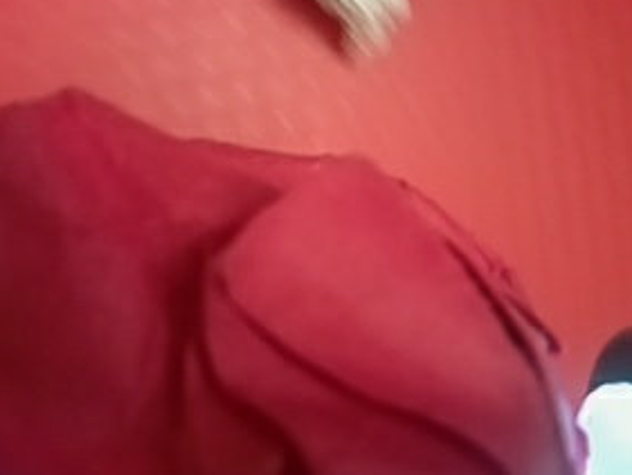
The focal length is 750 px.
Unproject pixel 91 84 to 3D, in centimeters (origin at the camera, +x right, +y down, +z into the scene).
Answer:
(-5.0, -3.4, 16.2)

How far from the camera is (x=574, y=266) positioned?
210 millimetres

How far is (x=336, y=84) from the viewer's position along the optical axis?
7.04 inches

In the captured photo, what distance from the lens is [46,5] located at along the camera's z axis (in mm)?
155

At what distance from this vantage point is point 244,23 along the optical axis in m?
0.169

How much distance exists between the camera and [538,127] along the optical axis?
19.8cm

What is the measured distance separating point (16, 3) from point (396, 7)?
8.5 centimetres

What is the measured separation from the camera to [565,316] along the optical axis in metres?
0.212

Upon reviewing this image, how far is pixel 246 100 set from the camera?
6.81 inches

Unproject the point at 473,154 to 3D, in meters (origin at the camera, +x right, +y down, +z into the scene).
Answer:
(0.041, -0.021, 0.194)

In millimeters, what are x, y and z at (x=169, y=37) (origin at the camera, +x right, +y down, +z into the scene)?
(-33, -45, 165)

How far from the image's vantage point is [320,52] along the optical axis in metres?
0.176

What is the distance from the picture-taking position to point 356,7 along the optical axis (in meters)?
0.161
